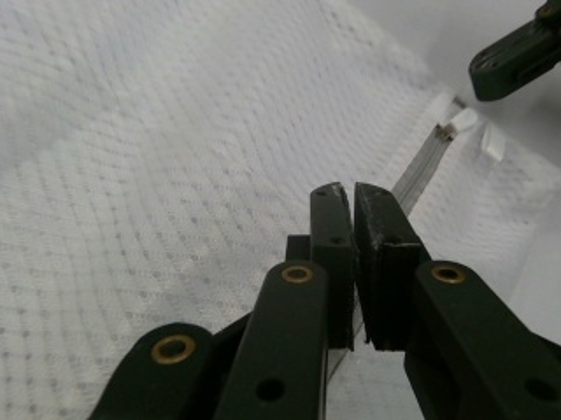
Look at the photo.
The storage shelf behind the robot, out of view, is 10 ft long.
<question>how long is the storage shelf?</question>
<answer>10 ft</answer>
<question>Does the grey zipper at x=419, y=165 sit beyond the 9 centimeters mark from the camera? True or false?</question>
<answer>True</answer>
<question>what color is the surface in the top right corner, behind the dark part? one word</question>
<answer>White</answer>
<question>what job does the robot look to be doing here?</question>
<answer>It seems to be handling a white mesh fabric item, possibly working its zipper.</answer>
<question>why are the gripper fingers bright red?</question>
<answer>They aren't red; the gripper fingers are black or very dark.</answer>
